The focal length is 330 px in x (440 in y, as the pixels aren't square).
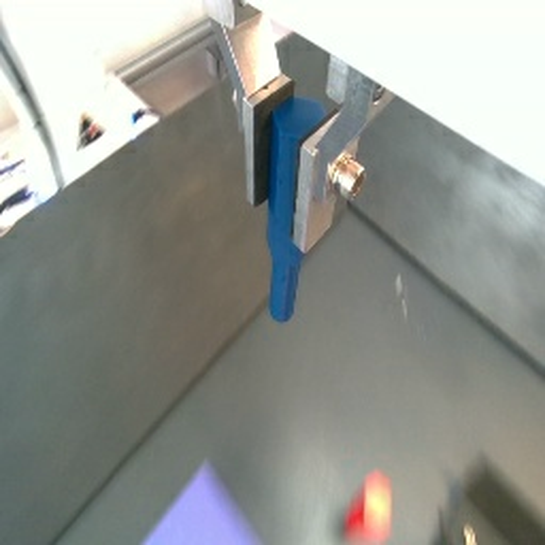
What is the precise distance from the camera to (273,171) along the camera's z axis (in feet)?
0.47

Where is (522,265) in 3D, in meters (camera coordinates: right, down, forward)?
(0.326, -0.009, 0.419)

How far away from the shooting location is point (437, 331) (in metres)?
0.44

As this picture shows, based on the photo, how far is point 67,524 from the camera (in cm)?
33.0

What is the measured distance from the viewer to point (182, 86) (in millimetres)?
791

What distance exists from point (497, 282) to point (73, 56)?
0.56 m

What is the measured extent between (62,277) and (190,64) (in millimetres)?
652

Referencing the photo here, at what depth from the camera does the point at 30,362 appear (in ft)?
1.00

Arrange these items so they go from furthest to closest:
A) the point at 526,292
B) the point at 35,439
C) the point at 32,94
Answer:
1. the point at 526,292
2. the point at 32,94
3. the point at 35,439

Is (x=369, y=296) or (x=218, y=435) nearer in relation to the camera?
(x=218, y=435)

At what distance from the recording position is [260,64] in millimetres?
130

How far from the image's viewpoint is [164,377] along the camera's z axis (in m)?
0.38

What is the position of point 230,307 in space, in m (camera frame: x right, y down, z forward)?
(-0.044, 0.031, 0.419)

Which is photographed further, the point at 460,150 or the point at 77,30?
the point at 460,150

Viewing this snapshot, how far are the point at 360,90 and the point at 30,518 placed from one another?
0.39 meters

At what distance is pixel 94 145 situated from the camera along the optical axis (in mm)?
433

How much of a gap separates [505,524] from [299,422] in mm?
215

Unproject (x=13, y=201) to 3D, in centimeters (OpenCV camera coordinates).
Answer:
(-35.6, -7.8, 46.5)

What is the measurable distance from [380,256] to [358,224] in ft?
0.17

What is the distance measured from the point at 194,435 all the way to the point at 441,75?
0.37 metres

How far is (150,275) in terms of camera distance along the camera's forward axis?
36.2 cm

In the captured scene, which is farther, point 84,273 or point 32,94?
point 32,94

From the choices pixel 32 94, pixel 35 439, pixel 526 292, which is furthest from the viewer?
pixel 526 292
